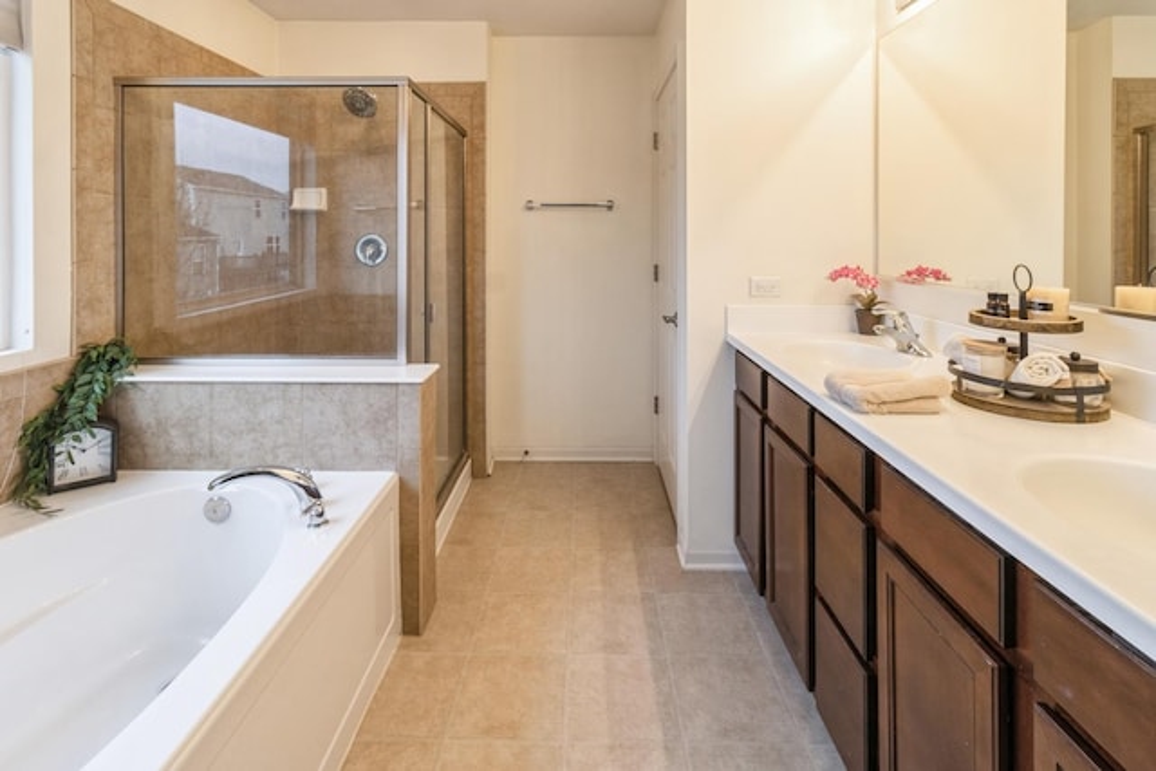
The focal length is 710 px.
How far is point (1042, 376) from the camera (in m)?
1.431
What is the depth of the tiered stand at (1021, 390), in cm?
143.5
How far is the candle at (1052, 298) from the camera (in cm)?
156.4
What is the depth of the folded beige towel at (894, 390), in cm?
144.4
